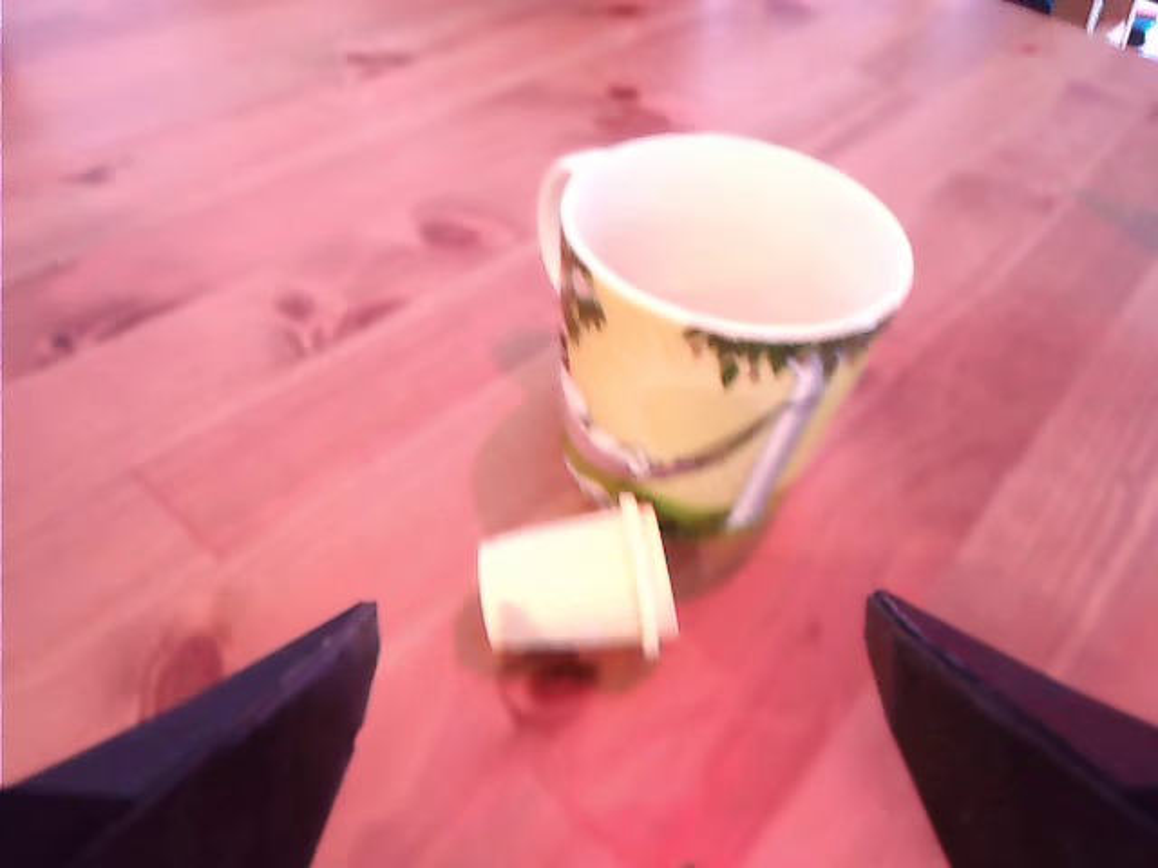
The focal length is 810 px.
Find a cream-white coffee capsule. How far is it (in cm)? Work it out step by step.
Position in the image: (579, 579)
Endpoints: (482, 610), (668, 571)
Apparent span = sqrt((668 - 482)^2 + (610 - 571)^2) = 190 px
True span: about 4.4 cm
Depth = focal length * true span / apparent span = 810 * 4.4 / 190 = 18.8 cm
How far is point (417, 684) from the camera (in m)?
0.19
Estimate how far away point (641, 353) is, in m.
0.18
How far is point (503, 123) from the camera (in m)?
0.38
